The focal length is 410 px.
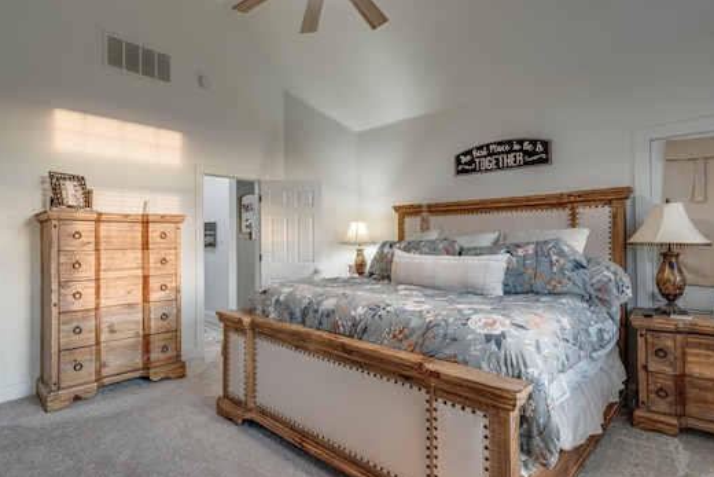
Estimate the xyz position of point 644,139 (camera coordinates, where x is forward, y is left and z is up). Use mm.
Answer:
(3206, -2103, 723)

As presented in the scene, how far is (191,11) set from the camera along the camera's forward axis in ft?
13.4

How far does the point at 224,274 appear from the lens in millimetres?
5860

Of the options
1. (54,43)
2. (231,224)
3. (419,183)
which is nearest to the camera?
(54,43)

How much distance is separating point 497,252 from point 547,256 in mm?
312

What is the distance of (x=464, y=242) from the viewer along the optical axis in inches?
140

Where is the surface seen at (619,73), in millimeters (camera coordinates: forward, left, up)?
(3322, -1992, 1253)

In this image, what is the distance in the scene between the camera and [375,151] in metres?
5.03

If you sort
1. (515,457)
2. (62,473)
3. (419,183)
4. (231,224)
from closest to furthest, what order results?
(515,457) < (62,473) < (419,183) < (231,224)

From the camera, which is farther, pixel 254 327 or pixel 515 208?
pixel 515 208

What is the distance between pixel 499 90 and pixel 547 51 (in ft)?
1.75

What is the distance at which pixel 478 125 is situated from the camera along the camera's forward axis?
4.11m

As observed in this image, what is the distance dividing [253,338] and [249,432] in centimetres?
57

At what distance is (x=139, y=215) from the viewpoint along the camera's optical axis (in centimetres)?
326

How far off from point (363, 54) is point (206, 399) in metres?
3.43

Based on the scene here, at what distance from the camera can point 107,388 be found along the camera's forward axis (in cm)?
317

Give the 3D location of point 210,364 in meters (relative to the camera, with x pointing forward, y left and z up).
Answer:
(3.88, 1.44, -1.24)

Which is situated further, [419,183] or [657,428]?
[419,183]

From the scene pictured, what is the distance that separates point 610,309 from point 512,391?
5.08ft

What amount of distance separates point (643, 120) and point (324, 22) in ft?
9.13

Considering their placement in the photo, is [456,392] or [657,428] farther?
[657,428]

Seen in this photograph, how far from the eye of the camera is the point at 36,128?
307cm

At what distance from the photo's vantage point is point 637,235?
284 cm
